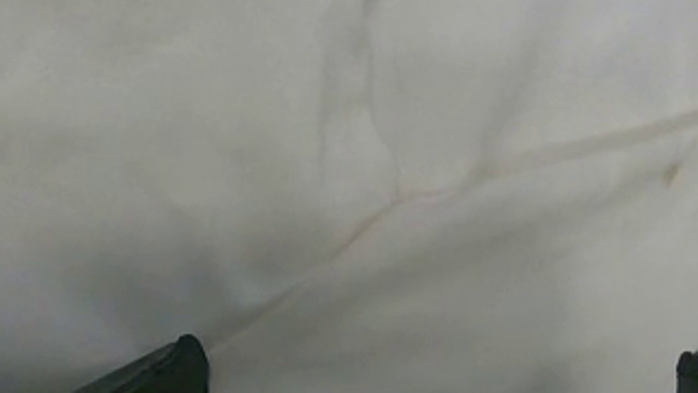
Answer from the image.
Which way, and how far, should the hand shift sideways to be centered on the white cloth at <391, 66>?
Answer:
10 mm left
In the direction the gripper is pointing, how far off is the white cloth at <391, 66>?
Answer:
59 mm
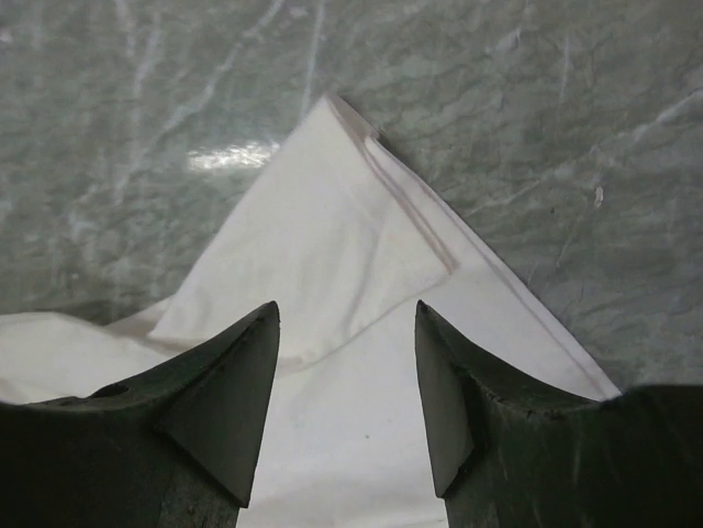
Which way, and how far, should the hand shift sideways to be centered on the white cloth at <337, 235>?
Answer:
8 mm left
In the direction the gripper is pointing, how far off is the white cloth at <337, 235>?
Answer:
81 mm
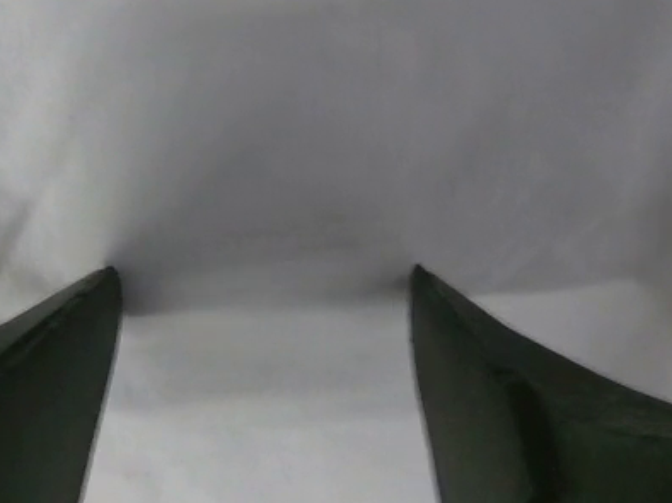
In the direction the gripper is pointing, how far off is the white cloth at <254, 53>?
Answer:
22 mm
